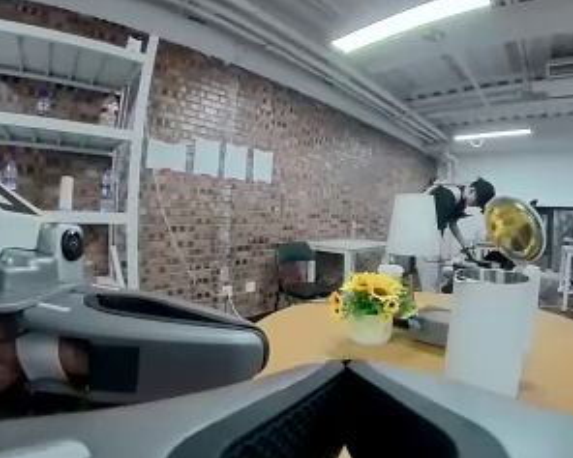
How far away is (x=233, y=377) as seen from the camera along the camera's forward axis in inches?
4.97

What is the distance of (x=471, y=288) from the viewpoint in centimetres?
38.4

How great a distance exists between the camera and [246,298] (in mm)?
2719

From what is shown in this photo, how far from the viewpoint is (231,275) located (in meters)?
2.610

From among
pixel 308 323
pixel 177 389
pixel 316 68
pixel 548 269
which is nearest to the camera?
pixel 177 389

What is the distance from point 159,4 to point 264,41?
0.913m

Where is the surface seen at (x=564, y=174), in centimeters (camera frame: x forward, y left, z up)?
(323.0, -423.0, 84.7)

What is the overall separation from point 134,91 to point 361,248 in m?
2.327

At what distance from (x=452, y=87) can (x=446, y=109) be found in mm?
329

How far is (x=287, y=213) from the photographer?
117.78 inches

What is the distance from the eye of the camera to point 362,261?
11.837 feet

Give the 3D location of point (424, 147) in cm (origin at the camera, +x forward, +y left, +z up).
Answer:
(475.8, -244.6, 148.4)

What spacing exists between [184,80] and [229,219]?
46.89 inches

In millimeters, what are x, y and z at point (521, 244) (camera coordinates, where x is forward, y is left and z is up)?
(398, -396, -29)

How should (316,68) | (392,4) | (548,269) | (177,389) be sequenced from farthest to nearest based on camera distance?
(548,269) → (316,68) → (392,4) → (177,389)

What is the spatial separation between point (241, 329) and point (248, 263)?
8.570 ft

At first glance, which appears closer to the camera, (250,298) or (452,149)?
(250,298)

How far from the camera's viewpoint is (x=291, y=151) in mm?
2960

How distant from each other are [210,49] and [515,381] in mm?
2816

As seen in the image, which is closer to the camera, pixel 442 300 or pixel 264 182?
pixel 442 300

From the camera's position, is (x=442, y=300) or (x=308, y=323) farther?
(x=442, y=300)

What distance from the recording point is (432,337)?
2.014ft

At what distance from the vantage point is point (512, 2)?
1.621m
